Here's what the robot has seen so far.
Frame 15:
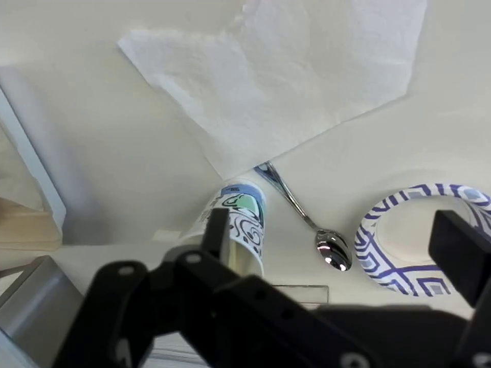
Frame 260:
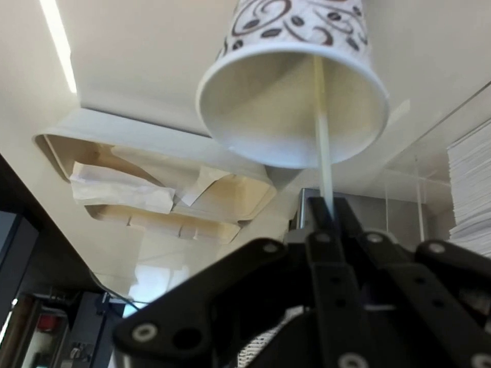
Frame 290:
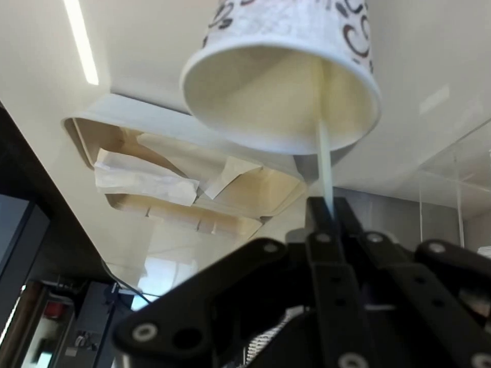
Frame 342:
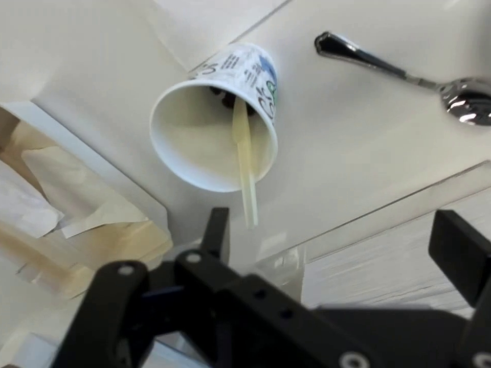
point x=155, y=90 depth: 36.8 cm
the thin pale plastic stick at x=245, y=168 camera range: 26.1 cm
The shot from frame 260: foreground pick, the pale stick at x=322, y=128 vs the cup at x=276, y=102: the pale stick
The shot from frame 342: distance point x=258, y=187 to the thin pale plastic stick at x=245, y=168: 16.1 cm
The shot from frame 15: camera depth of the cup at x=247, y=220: 36.0 cm
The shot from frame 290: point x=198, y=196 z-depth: 47.5 cm
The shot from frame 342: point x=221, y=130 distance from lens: 31.5 cm
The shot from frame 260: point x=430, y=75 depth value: 28.3 cm
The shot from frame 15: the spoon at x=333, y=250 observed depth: 43.0 cm
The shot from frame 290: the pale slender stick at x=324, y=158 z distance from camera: 17.0 cm
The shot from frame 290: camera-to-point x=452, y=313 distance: 8.2 cm
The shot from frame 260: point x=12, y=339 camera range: 496.7 cm
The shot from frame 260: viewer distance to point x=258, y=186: 42.8 cm
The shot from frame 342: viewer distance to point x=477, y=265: 12.4 cm
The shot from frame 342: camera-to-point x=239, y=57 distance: 28.2 cm
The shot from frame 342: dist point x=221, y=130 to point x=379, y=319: 24.3 cm
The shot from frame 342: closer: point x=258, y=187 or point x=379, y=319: point x=379, y=319
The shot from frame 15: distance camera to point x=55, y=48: 38.3 cm
